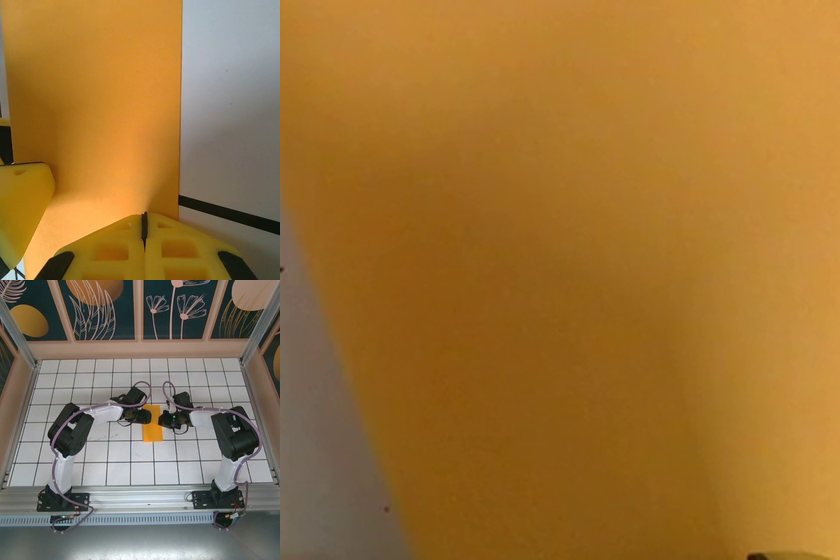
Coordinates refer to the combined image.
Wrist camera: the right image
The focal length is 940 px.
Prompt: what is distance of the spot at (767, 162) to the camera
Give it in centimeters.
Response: Around 10.4 cm

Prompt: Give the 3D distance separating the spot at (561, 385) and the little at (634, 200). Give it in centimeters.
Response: Around 2.1 cm

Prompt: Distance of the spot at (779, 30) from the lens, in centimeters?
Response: Around 10.3 cm

